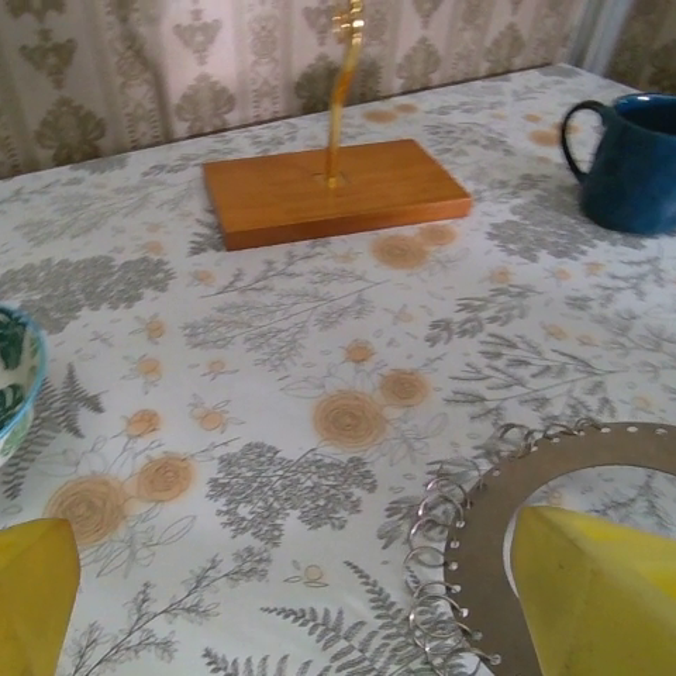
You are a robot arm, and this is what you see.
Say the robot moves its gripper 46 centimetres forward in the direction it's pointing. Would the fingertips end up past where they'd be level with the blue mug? yep
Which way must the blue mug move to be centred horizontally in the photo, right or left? left
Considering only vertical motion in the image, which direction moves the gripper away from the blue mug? down
